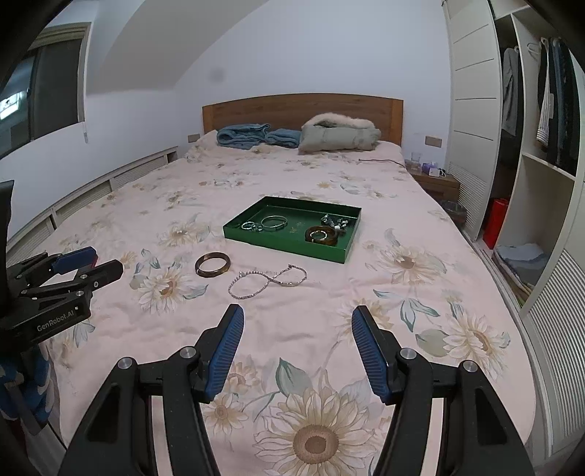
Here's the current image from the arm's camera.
1. How far does the camera sit from pixel x=488, y=236?
A: 115.1 centimeters
B: 227.7 centimeters
A
2. How far does the camera sit from pixel x=319, y=84?
A: 54.7 centimeters
B: 154.9 centimeters
C: 92.0 centimeters
B
3. How far does the camera sit from pixel x=183, y=209?
A: 38.4 centimeters
B: 71.0 centimeters
B
4. How far does the camera sit from pixel x=279, y=395?
A: 11.3 centimeters
B: 16.1 centimeters
C: 23.1 centimeters
D: 7.9 centimeters
C
5. How far does the camera sit from pixel x=275, y=365?
A: 26.7 centimeters
B: 42.0 centimeters
A
6. How far does the camera sit from pixel x=432, y=237?
A: 51.0 centimeters
B: 23.3 centimeters
C: 111.8 centimeters
A
7. Along the viewing direction, how far away is pixel x=247, y=302?
A: 61.7 centimeters
B: 105.1 centimeters
C: 36.2 centimeters
C
8. Tell me how far it is between pixel x=247, y=302 and pixel x=432, y=237.
A: 47.3 centimeters
B: 22.1 centimeters
A
